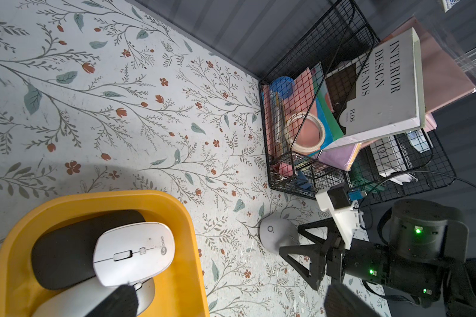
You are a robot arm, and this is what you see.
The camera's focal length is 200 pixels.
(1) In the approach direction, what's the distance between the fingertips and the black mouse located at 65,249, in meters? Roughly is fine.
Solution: 0.09
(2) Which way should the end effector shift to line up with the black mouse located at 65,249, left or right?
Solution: left
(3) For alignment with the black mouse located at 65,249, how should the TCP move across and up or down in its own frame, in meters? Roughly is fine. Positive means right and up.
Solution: -0.17, -0.07
